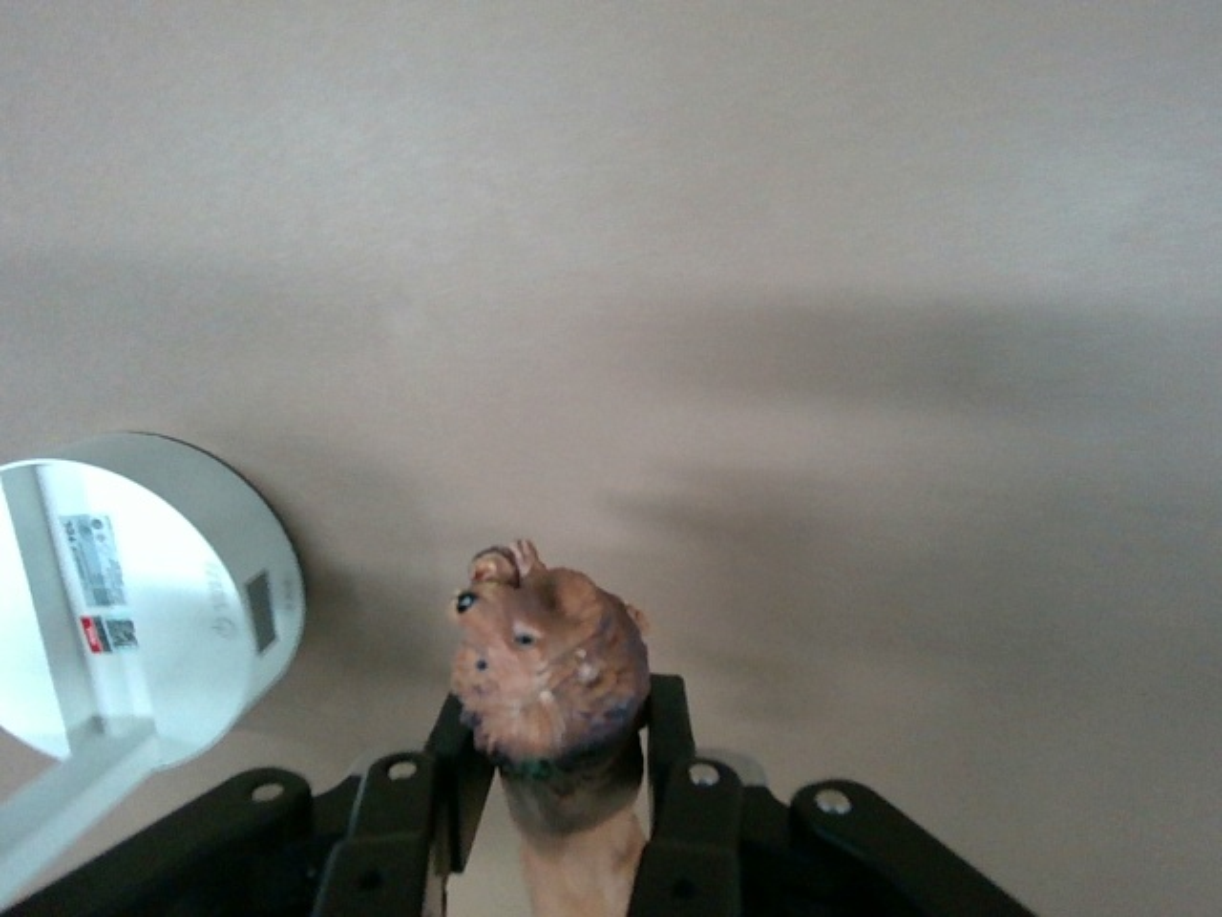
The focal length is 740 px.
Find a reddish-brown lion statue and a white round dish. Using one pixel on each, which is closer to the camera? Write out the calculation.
Reddish-brown lion statue: at (550, 667), depth ≈ 12.5 cm
White round dish: at (132, 591), depth ≈ 24.7 cm
Depths: 12.5 < 24.7
Answer: reddish-brown lion statue
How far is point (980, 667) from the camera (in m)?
0.260
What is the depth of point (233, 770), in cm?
30.0
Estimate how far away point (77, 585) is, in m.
0.255
